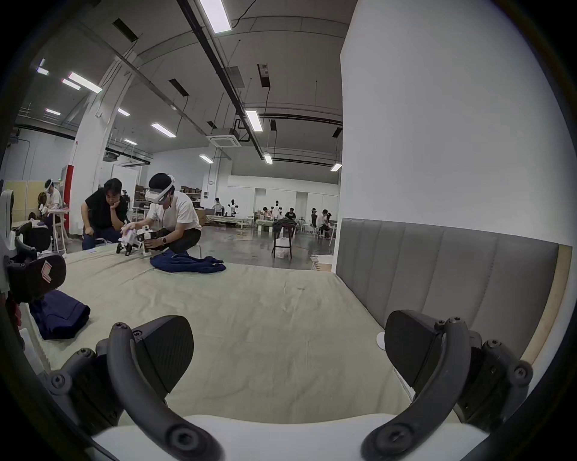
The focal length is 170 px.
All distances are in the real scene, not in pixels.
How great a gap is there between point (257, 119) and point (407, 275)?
491.1 centimetres

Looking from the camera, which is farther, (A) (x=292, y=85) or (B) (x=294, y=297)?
(A) (x=292, y=85)

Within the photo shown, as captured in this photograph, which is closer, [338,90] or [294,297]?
[294,297]

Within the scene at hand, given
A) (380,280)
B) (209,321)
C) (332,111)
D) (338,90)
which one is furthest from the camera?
(332,111)

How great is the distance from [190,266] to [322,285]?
74.8 cm

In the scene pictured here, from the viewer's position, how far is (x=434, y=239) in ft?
1.110

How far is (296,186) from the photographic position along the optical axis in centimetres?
787.1

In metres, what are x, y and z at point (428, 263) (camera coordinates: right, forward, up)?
(0.368, 0.347, -0.085)

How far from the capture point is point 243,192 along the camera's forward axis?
7874 mm

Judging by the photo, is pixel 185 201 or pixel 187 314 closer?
pixel 187 314

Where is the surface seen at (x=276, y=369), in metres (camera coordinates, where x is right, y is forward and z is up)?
(-0.029, 0.320, -0.332)

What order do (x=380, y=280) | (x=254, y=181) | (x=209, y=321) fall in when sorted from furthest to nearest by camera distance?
(x=254, y=181), (x=380, y=280), (x=209, y=321)

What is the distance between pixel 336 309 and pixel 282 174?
314.59 inches

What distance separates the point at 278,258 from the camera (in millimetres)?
3370

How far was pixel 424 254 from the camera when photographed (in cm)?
36.5

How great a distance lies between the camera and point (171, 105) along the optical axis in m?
3.627

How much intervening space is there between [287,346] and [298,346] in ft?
0.108

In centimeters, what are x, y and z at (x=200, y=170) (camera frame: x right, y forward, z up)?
(-461.8, 789.9, 318.7)

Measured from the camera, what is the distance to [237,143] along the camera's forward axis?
212.31 inches

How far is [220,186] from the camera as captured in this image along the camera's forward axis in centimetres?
782.6

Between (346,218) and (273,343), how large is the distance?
84.1 cm

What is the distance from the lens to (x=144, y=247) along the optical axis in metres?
0.916

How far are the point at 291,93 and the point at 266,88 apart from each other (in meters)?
0.902
